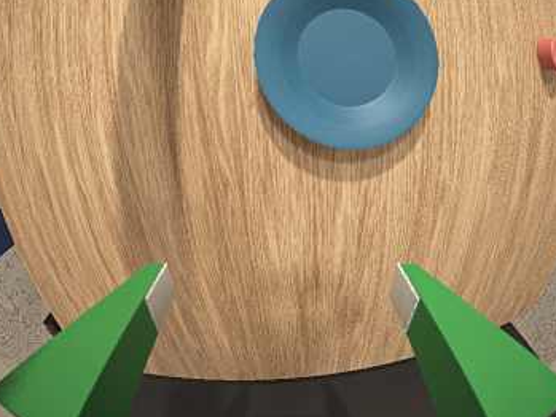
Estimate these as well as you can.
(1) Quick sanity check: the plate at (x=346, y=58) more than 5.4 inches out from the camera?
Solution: yes
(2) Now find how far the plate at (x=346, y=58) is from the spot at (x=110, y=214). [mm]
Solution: 250 millimetres
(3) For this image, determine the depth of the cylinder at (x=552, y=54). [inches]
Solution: 5.7 inches
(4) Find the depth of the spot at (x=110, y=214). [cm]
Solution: 23.0 centimetres
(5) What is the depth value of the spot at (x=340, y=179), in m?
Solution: 0.222 metres
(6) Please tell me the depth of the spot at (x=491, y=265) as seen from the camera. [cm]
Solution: 27.4 centimetres
